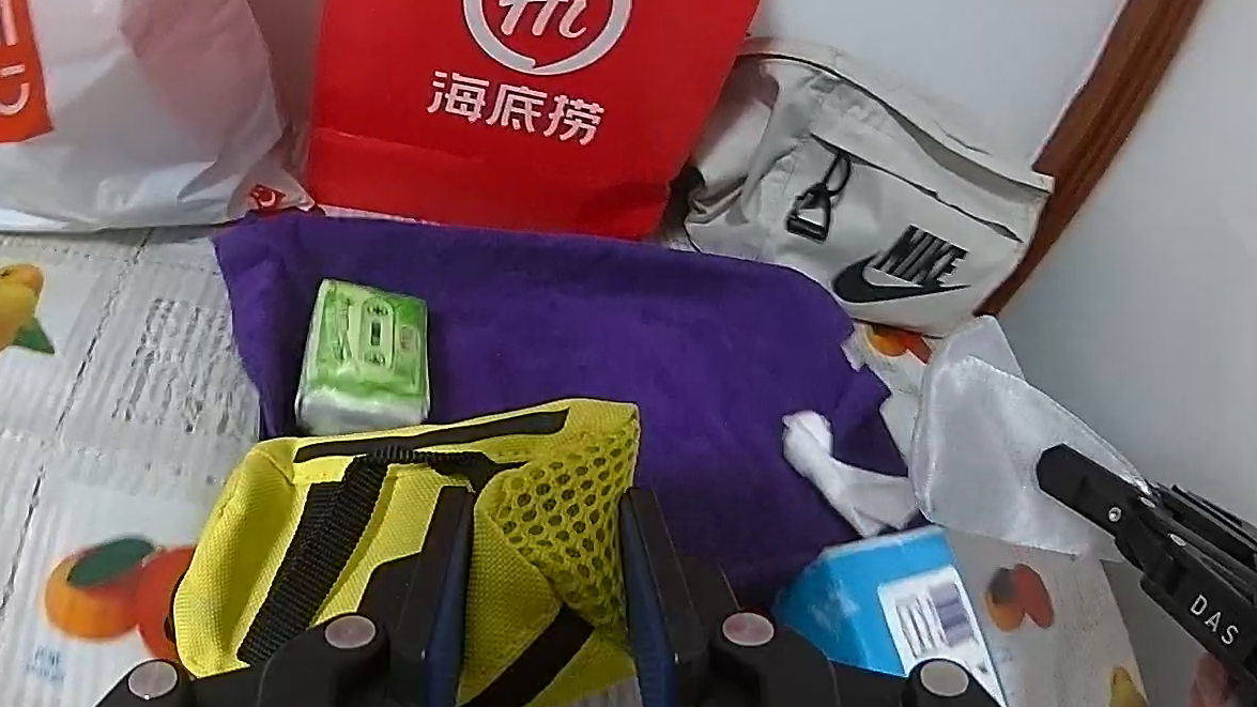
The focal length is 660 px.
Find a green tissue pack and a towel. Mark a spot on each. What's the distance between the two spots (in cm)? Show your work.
Green tissue pack: at (369, 368), depth: about 27.3 cm
Towel: at (610, 325), depth: about 38.1 cm
Gap across the image: about 11.5 cm
Depth gap = 38.1 - 27.3 = 10.8 cm
Total distance = sqrt(gap across the image^2 + depth gap^2) = sqrt(11.5^2 + 10.8^2) = 15.8 cm
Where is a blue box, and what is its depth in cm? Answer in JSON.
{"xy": [909, 603], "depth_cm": 23.6}
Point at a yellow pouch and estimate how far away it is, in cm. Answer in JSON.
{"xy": [405, 510], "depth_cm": 11.5}
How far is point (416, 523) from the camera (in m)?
0.113
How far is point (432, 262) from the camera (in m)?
0.344
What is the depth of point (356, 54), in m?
0.319
